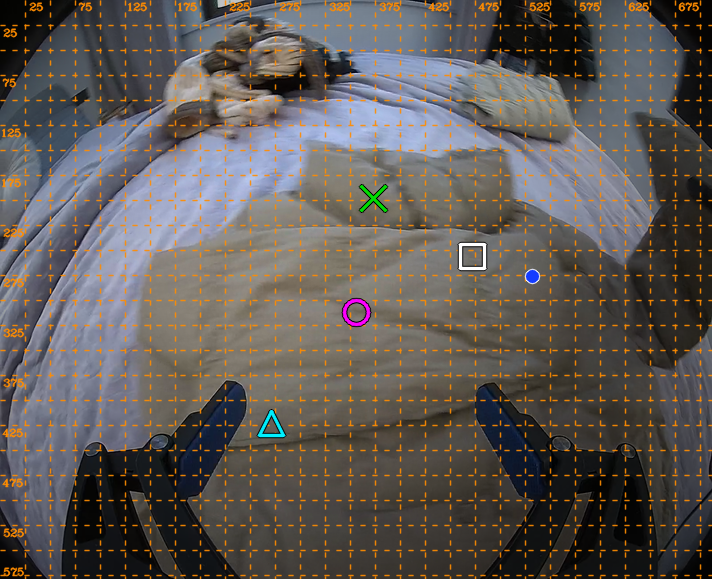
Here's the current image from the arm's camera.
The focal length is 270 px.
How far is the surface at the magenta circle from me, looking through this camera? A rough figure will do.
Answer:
About 8 inches.
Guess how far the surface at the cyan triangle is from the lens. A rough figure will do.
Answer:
About 7 inches.
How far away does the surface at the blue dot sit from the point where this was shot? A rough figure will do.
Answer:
About 8 inches.
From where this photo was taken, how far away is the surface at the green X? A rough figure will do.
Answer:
About 9 inches.
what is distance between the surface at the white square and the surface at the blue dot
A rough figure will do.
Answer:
About 2 inches.
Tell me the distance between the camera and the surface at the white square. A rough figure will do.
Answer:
About 8 inches.
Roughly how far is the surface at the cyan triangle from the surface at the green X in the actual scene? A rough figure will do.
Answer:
About 8 inches.
